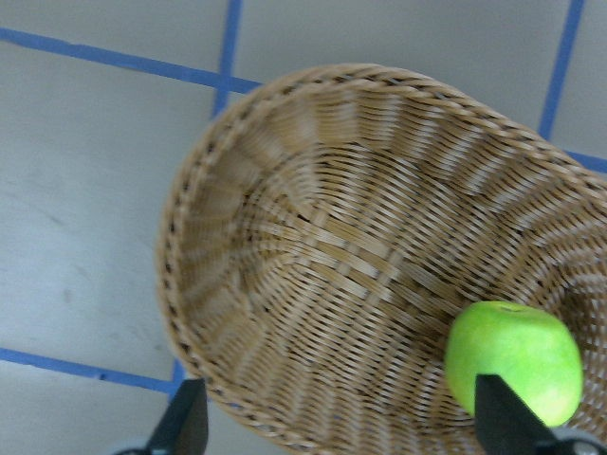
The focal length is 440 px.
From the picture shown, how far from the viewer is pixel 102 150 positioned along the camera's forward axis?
0.319 metres

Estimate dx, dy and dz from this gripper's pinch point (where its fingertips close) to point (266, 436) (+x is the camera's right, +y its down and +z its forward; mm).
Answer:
(-36, 73, 115)

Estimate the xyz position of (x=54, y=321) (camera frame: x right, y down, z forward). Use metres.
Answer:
(-0.192, 0.072, 0.336)

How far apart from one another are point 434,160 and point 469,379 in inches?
5.63

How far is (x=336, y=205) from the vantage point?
31.8 cm

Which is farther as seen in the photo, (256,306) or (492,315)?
(256,306)

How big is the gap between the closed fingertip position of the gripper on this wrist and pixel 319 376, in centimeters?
17.4

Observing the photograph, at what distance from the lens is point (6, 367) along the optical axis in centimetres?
34.1

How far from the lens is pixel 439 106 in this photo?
0.842 feet

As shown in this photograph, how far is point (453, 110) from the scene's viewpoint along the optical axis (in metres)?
0.255

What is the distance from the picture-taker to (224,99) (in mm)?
314

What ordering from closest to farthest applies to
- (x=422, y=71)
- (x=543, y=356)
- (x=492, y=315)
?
(x=543, y=356)
(x=492, y=315)
(x=422, y=71)

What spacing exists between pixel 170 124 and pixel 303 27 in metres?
0.117

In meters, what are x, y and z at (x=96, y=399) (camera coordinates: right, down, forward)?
(-0.164, 0.135, 0.345)

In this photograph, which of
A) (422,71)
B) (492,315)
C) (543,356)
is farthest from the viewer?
(422,71)

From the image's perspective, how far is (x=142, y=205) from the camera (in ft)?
1.063

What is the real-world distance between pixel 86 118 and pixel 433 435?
0.343 metres

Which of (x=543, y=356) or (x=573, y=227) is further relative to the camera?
(x=573, y=227)

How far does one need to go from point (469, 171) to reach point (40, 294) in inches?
12.83

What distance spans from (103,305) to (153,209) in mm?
84

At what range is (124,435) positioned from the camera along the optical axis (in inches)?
13.74

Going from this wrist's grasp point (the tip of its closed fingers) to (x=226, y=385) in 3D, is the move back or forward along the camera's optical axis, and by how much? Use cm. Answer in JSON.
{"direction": "forward", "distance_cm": 11.1}

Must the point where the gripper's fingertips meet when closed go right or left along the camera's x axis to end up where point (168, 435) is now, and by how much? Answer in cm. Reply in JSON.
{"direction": "left", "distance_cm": 4.6}

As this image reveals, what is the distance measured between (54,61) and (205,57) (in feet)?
0.350

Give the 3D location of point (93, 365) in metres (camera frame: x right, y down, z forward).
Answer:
(-0.164, 0.107, 0.341)

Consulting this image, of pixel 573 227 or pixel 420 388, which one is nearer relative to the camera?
pixel 573 227

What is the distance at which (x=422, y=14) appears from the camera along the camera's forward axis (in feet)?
1.009
